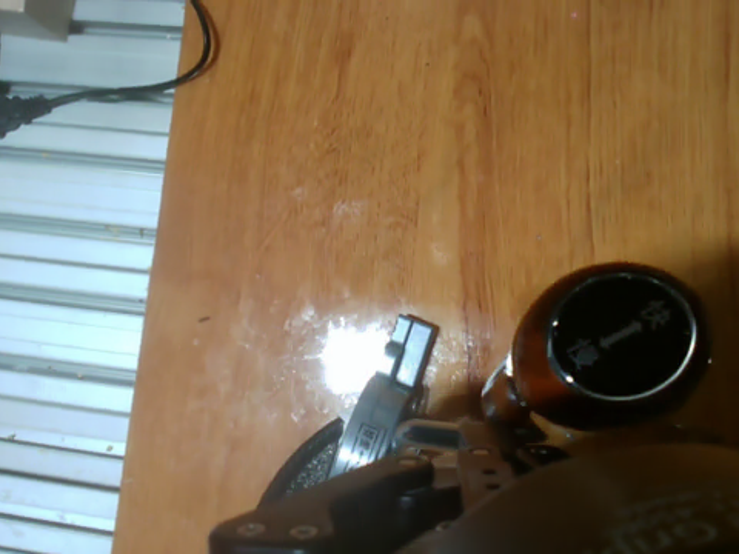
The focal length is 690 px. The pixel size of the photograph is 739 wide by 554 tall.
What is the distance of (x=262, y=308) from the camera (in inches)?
16.92

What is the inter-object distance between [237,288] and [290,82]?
13.5cm

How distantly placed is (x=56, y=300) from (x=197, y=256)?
0.098 meters

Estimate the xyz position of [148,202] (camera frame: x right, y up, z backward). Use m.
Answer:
(-0.142, 0.048, -0.448)

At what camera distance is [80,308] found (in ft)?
1.463

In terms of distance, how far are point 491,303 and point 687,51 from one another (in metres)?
0.190

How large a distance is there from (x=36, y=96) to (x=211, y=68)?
0.399 ft

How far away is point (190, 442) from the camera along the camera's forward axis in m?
0.426

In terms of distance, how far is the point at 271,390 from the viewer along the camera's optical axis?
1.391 ft

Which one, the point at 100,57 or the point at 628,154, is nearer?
the point at 628,154

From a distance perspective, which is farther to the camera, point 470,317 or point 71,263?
point 71,263

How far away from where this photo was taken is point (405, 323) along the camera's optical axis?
1.269 ft

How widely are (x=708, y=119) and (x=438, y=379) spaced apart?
22.0 centimetres

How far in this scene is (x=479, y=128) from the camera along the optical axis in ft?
1.398

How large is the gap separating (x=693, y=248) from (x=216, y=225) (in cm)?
28.6

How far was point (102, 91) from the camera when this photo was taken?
0.459m

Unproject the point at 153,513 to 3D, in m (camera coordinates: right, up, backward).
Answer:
(-0.132, -0.144, -0.425)

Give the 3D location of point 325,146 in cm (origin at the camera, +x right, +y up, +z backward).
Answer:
(-2.8, 8.2, -43.6)

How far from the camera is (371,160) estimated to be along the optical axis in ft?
1.416

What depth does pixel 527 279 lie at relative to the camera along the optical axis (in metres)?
0.414
